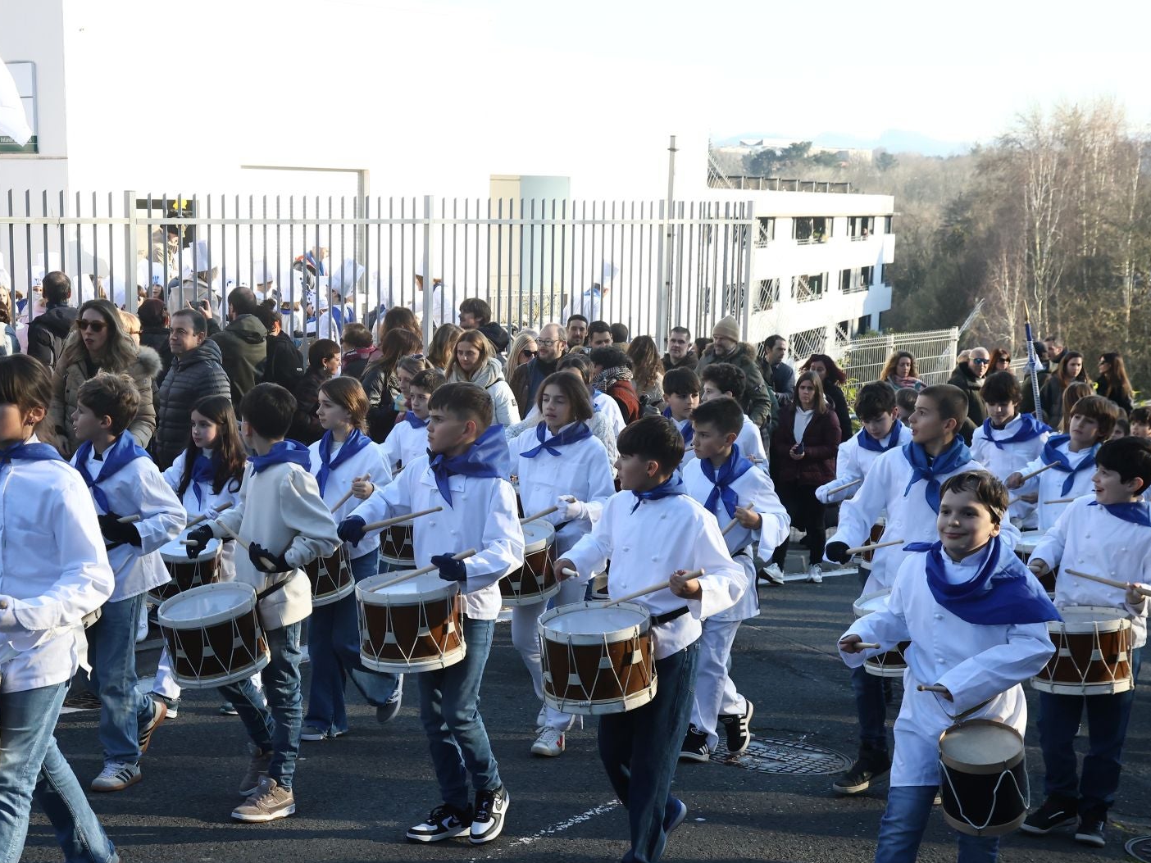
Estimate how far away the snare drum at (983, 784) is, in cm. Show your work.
Endpoints: (983, 718), (983, 836)
Physical span ≈ 37.4 cm
Apparent span = 836 − 718 = 118 px
Focal length ≈ 1580 px
Depth = focal length × physical span / apparent span = 1580 × 37.4 / 118 = 500.8 cm
